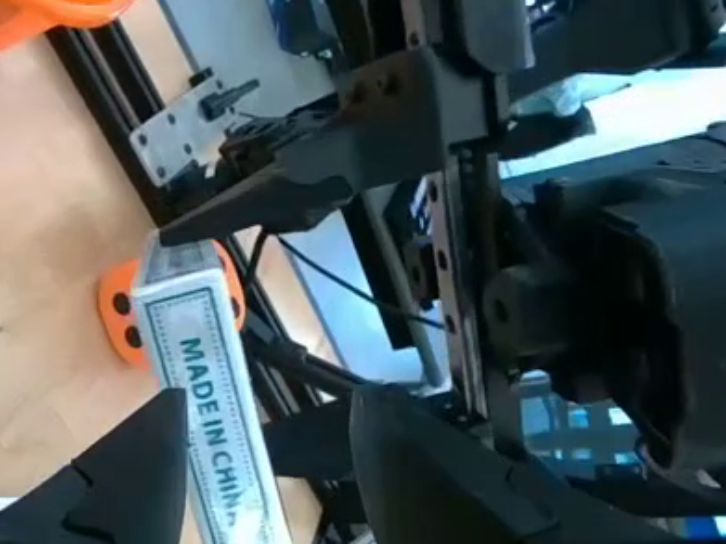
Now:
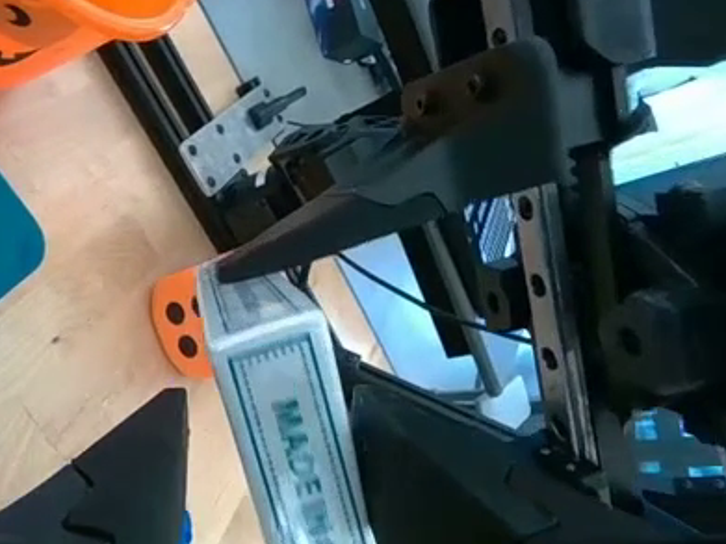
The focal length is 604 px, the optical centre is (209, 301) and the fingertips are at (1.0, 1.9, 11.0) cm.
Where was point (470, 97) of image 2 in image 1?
[379, 93]
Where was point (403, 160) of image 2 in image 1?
[318, 146]
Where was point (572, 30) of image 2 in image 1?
[461, 42]
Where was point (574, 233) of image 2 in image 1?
[471, 215]
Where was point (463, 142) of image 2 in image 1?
[367, 132]
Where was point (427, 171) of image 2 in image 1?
[338, 157]
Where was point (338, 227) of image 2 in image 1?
[262, 203]
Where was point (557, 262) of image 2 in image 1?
[457, 240]
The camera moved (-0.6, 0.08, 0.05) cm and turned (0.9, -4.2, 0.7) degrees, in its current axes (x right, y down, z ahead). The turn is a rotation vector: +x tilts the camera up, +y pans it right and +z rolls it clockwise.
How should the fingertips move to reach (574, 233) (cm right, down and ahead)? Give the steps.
Same point in image 1: (471, 215)
Lens distortion: too large to triangulate
Depth by eye ≈ 14.4 cm
Right of the camera = (x - centre x) * depth / focal length = (574 - 209) * 14.4 / 604 = 8.7 cm
Down from the camera = (y - centre y) * depth / focal length = (233 - 301) * 14.4 / 604 = -1.6 cm
From the fingertips = (right, down, depth) - fingertips = (8.7, -1.6, 14.4) - (1.0, 1.9, 11.0) = (7.7, -3.5, 3.4) cm
Would the fingertips close on that exact spot? no
